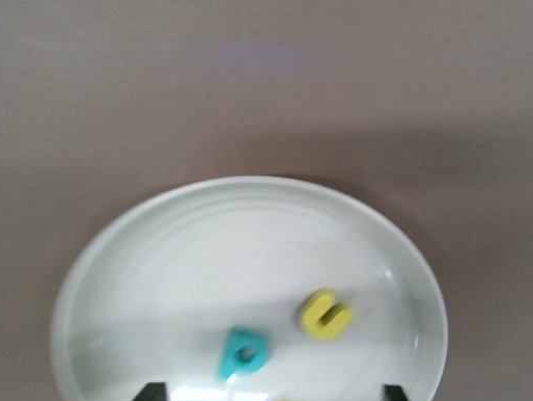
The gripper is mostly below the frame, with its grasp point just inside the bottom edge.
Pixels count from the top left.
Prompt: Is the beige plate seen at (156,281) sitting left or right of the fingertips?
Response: Pretty sure it's left.

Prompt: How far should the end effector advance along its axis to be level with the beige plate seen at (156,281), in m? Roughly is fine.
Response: Around 0.05 metres forward.

